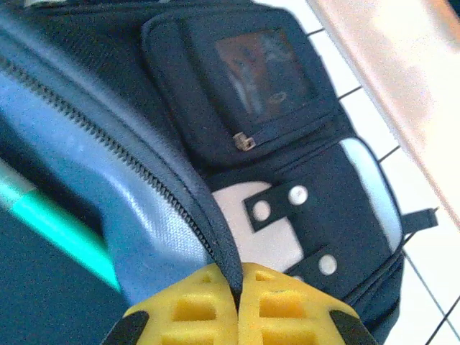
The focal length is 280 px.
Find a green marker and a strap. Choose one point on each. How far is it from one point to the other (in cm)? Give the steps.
Green marker: pixel (52, 222), depth: about 13.9 cm
Strap: pixel (422, 219), depth: about 37.3 cm
Difference in the image plane: about 34.5 cm
Depth difference = 37.3 - 13.9 = 23.4 cm
Total distance = sqrt(difference in the image plane^2 + depth difference^2) = sqrt(34.5^2 + 23.4^2) = 41.7 cm
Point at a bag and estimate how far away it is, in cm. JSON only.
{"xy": [185, 126], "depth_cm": 19.8}
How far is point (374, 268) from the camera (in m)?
0.24
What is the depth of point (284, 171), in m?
0.23
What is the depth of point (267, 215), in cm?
20.8
